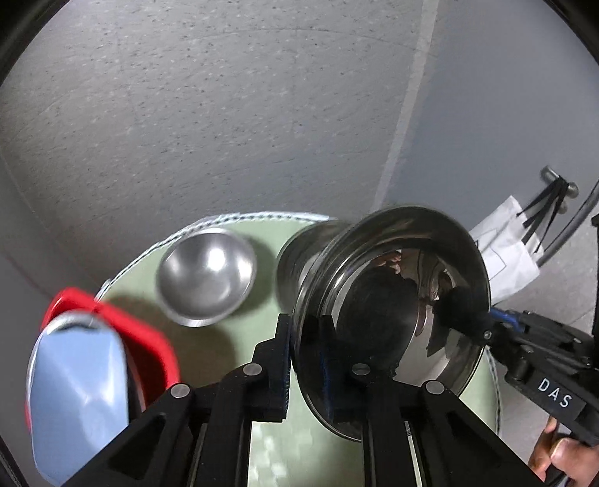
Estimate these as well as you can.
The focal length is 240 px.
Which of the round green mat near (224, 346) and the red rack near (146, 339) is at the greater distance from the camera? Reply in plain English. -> When the round green mat near (224, 346) and the red rack near (146, 339) are compared by camera distance, the farther is the round green mat.
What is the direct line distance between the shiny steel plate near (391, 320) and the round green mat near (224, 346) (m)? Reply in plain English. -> Measured point to point, the shiny steel plate near (391, 320) and the round green mat near (224, 346) are 0.192 meters apart.
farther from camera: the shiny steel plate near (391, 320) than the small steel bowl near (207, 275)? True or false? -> false
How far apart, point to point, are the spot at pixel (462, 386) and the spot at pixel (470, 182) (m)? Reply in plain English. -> The estimated distance from the spot at pixel (470, 182) to the spot at pixel (462, 386) is 0.874 meters.
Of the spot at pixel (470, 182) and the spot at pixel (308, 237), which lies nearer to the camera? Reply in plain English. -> From the camera's viewpoint, the closer of the spot at pixel (470, 182) and the spot at pixel (308, 237) is the spot at pixel (308, 237).
